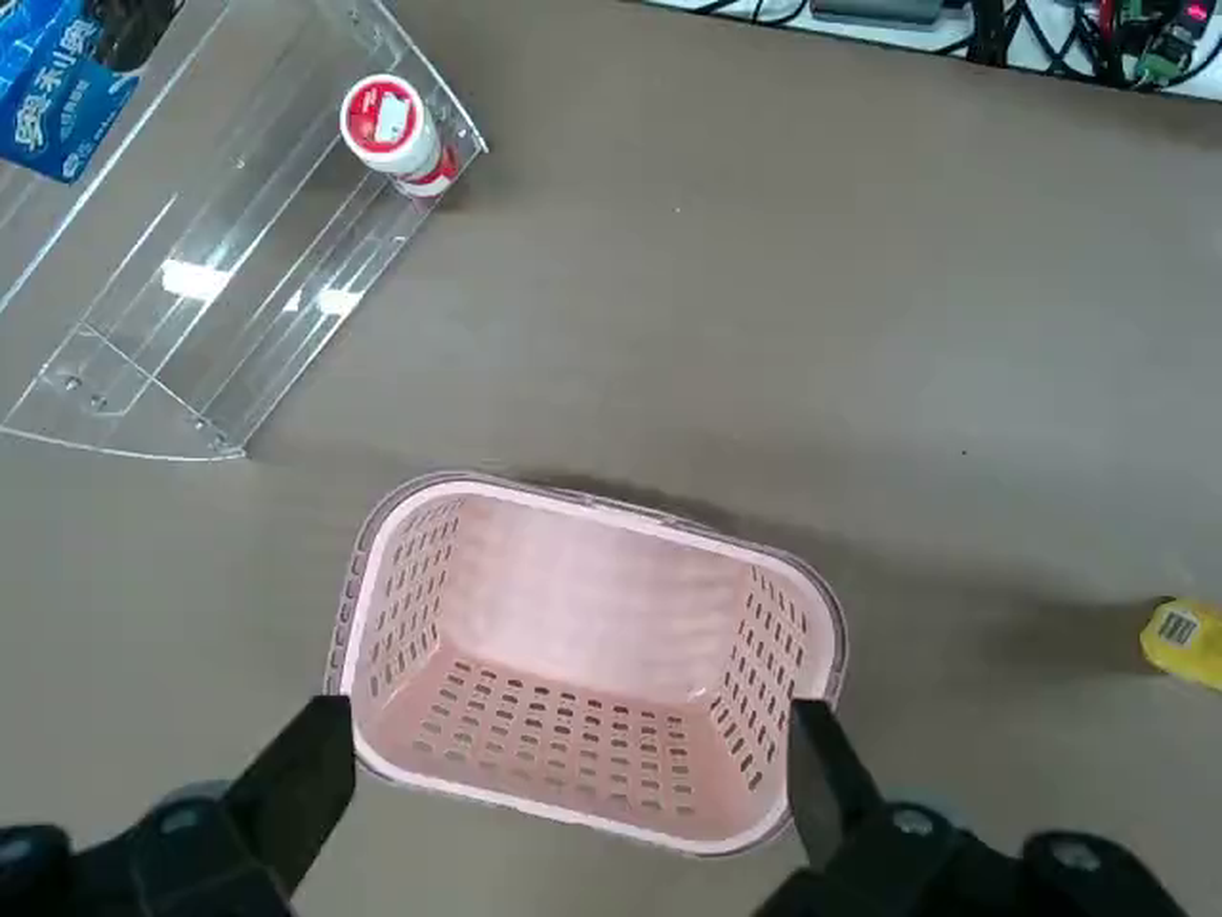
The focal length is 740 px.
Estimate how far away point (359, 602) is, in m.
0.431
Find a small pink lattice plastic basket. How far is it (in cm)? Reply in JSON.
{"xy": [554, 654], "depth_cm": 61.0}
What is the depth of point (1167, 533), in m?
0.611
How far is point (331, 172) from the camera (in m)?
0.573
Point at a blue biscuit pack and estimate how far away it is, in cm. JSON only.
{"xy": [73, 56], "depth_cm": 33.7}
